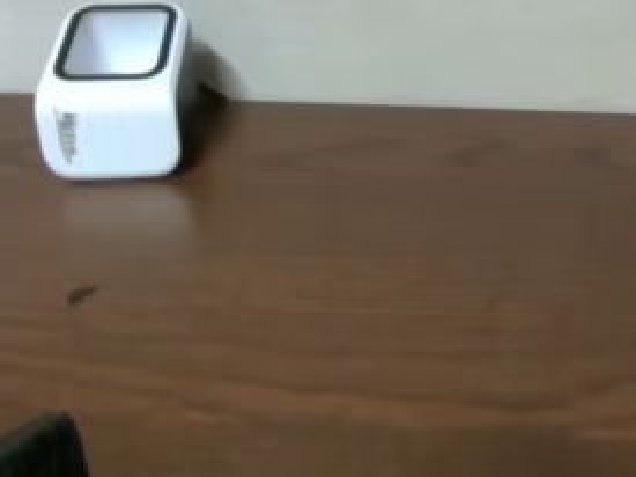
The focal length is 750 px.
Between the spot at (507, 72) and the spot at (158, 471), what's the distance in m? Answer: 0.403
Distance from the spot at (632, 424) to the spot at (475, 348) in m? Answer: 0.082
0.41 metres: is the spot at (158, 471) farther than that from the camera? Answer: No.
How much farther than the spot at (632, 424) is the spot at (98, 75) from the camera in m? Answer: 0.208
